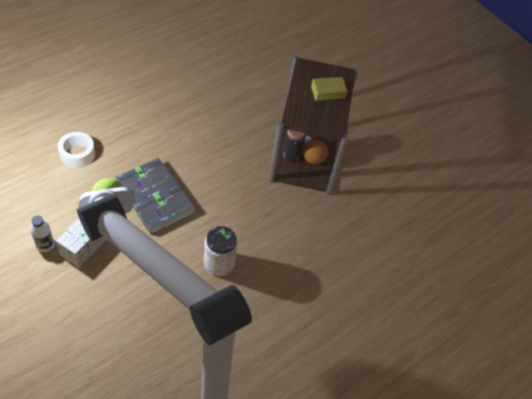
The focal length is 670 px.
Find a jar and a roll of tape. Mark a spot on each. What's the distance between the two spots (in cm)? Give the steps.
Jar: pixel (293, 145), depth ~ 203.7 cm
Roll of tape: pixel (74, 141), depth ~ 206.7 cm
Offset across the image ~ 67.9 cm
Depth offset = 206.7 - 203.7 = 3.0 cm
Total distance = sqrt(offset across the image**2 + depth offset**2) = sqrt(67.9**2 + 3.0**2) = 68.0 cm
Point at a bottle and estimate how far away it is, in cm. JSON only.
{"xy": [41, 233], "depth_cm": 179.0}
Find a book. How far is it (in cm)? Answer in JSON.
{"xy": [156, 195], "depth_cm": 196.9}
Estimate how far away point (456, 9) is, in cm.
266.0
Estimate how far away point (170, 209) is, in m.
1.946
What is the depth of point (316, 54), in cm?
242.9
